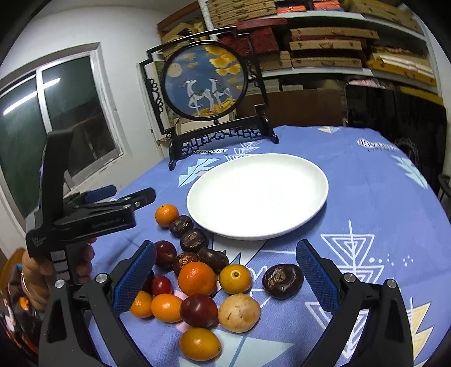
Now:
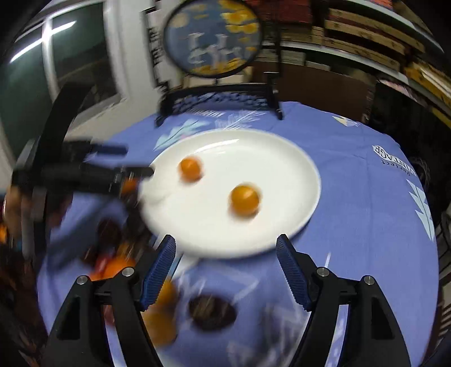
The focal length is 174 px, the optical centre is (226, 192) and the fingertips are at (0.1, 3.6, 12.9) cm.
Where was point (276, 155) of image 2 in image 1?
[285, 168]
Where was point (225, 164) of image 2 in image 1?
[246, 184]
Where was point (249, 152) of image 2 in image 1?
[262, 171]
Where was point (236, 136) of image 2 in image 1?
[249, 160]
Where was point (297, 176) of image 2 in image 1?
[306, 177]
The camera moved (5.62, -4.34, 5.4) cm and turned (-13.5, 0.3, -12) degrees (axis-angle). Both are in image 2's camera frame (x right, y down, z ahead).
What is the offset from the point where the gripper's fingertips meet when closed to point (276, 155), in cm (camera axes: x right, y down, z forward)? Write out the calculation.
Match in image 1: (285, 168)
Lens distortion: too large to triangulate
Estimated depth ≈ 29.3 cm
Right of the camera ≈ 8.8 cm
Down from the camera ≈ -6.4 cm
From the fingertips = (right, down, depth) - fingertips = (8.8, -6.4, 29.3) - (0.1, 3.6, 12.9) = (8.7, -10.0, 16.4) cm
Between the fingers? no
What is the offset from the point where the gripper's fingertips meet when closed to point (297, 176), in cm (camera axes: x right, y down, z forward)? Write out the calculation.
Match in image 1: (306, 177)
Lens distortion: too large to triangulate
Estimated depth ≈ 24.8 cm
Right of the camera ≈ 10.7 cm
Down from the camera ≈ -2.4 cm
From the fingertips = (right, down, depth) - fingertips = (10.7, -2.4, 24.8) - (0.1, 3.6, 12.9) = (10.6, -6.0, 11.9) cm
Between the fingers? no
